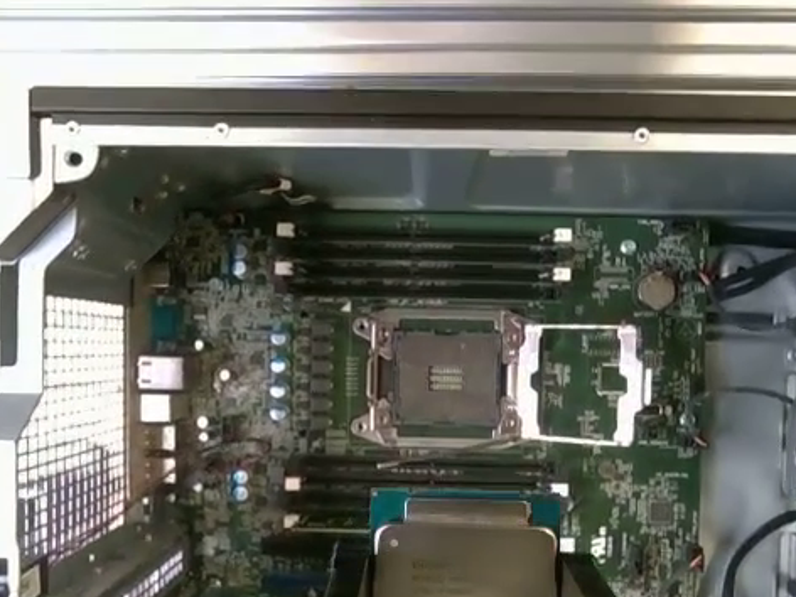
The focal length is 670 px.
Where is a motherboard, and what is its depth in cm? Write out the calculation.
Pixel: (375, 353)
Endpoints: (188, 420), (693, 420)
Apparent size = 693 - 188 = 505 px
Actual size ≈ 28.1 cm
Depth = focal length * actual size / apparent size = 670 * 28.1 / 505 = 37.3 cm
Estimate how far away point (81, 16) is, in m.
0.231
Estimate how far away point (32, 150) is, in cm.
22.1
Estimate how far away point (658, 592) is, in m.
0.375
